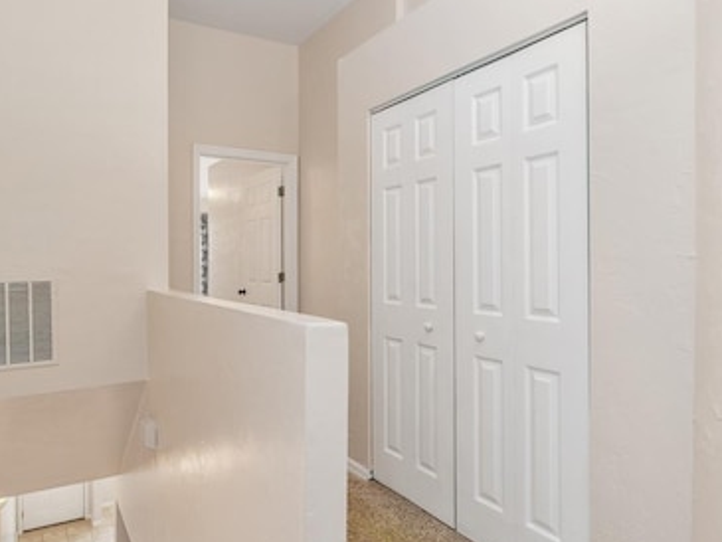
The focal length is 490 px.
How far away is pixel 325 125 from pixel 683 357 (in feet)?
8.58

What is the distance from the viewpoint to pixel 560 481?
185cm

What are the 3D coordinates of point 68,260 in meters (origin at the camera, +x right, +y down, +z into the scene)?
(-1.52, -0.06, 2.35)

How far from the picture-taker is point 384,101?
2581 millimetres

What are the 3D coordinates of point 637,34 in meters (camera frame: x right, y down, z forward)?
(0.82, -0.72, 1.61)

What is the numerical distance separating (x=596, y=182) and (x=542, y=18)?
2.13 ft

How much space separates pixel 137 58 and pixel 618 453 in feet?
9.17

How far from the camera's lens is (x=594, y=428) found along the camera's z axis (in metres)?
1.73

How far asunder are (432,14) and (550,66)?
0.72 metres

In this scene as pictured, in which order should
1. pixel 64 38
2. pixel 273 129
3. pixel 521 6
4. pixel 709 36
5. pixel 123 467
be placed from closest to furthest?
pixel 709 36, pixel 521 6, pixel 64 38, pixel 123 467, pixel 273 129

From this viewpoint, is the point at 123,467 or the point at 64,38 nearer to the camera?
the point at 64,38

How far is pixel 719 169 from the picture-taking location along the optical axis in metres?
1.45

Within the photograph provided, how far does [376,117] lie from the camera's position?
2666 millimetres

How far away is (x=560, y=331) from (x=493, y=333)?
0.29 meters

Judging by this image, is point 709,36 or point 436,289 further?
point 436,289

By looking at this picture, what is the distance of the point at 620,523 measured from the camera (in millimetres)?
1665

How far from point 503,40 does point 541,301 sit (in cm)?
102

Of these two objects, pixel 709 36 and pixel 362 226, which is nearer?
pixel 709 36

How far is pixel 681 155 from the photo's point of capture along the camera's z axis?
1.53 metres

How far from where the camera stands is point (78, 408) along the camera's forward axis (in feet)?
8.21

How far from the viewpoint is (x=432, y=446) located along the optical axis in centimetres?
235

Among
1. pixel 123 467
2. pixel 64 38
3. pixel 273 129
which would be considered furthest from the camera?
pixel 273 129

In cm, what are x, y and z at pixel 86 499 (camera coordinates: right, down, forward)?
(-344, 282, 572)
